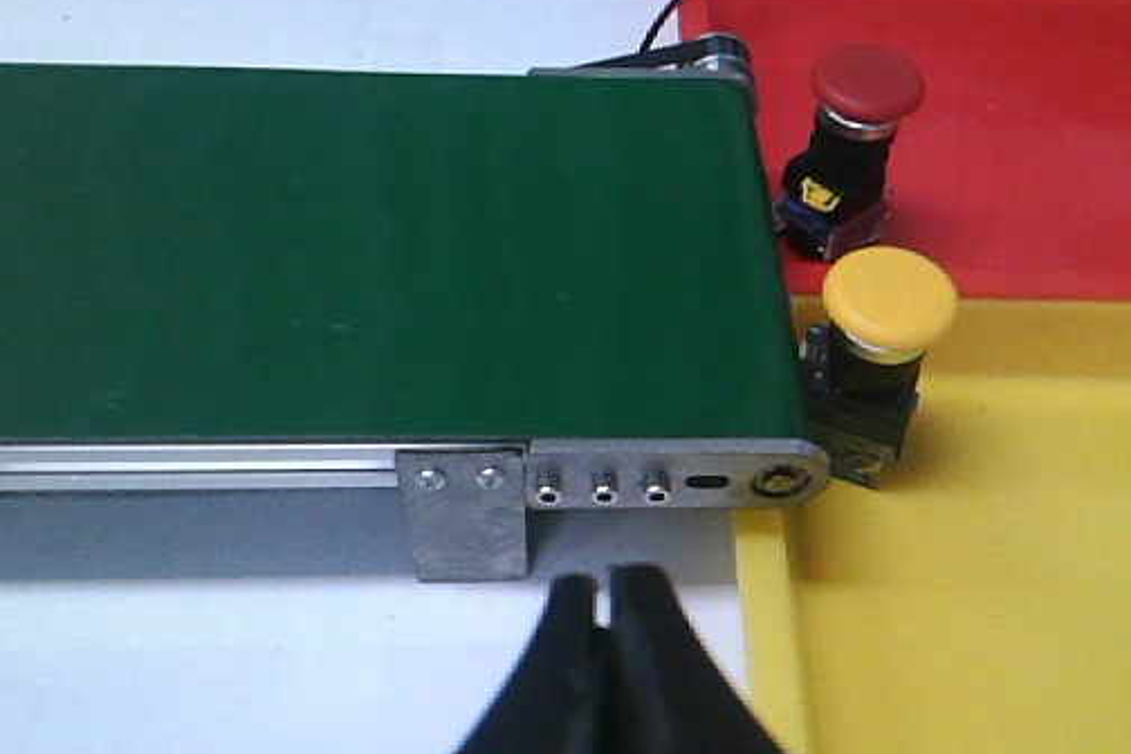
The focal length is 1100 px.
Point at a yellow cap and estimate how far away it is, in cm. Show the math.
Position in the image: (892, 301)
Edge pixels: (846, 253), (934, 342)
Span in the image = √((934 − 846)² + (342 − 253)²) = 125 px
Real span ≈ 3.7 cm
Depth = focal length × real span / span in the image = 1100 × 3.7 / 125 = 32.6 cm
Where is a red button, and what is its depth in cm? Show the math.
Position in the image: (867, 84)
Edge pixels: (813, 84), (923, 84)
Span in the image = 923 − 813 = 110 px
Real span ≈ 3.7 cm
Depth = focal length × real span / span in the image = 1100 × 3.7 / 110 = 37.0 cm
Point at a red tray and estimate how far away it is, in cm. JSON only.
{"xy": [1116, 140], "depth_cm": 48.4}
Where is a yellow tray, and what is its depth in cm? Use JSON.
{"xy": [1042, 656], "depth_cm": 32.8}
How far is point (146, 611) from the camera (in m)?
0.326
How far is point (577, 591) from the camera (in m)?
0.107
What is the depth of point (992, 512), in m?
0.358
